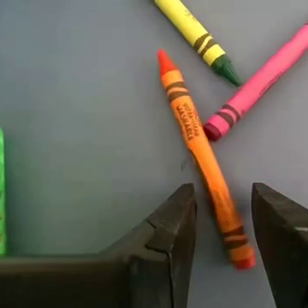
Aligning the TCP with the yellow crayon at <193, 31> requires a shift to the left.
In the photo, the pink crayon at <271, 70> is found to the right of the gripper.
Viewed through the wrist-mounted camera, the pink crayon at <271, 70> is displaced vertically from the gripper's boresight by 2 inches up.
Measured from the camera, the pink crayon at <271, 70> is 4 inches away.
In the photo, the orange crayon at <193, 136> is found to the left of the gripper.
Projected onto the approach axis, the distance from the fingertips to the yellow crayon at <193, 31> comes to 1 inch.
